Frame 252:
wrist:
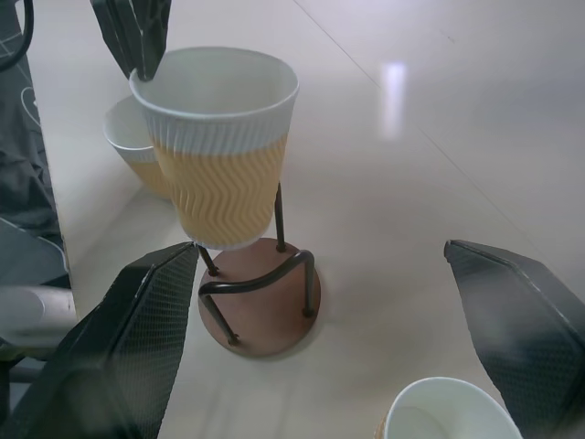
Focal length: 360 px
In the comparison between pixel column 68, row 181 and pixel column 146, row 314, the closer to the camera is pixel column 146, row 314.
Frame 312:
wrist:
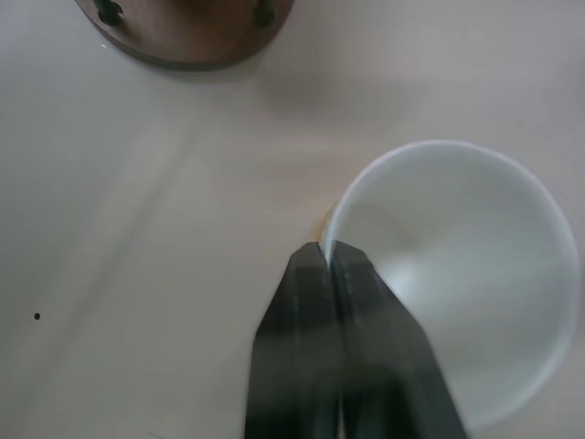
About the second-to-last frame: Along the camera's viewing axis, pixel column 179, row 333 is 86mm out.
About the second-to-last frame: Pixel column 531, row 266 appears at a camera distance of 73mm.
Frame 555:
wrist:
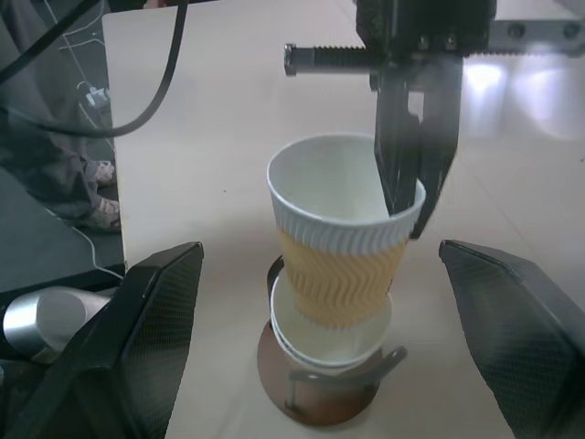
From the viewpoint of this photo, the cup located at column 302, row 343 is 205mm away.
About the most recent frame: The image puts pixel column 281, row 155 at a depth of 168mm.
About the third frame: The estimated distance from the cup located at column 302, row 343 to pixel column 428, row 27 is 165mm.
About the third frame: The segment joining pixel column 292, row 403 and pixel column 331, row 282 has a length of 163mm.
